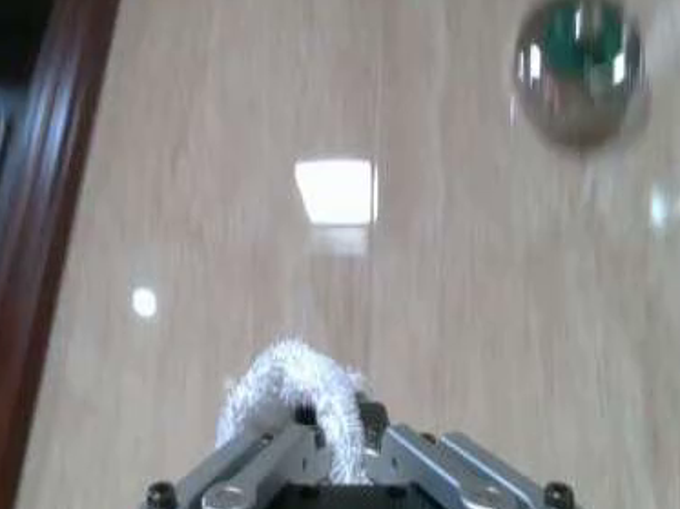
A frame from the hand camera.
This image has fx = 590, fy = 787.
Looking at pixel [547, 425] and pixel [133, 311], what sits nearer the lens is pixel [547, 425].
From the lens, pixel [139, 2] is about 54.3 cm away.
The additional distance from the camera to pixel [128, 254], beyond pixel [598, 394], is 7.6 cm.
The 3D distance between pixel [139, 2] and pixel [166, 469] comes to 32.3 cm.
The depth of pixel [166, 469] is 42.2 cm.
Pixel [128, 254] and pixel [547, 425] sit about 32.7 cm from each other.
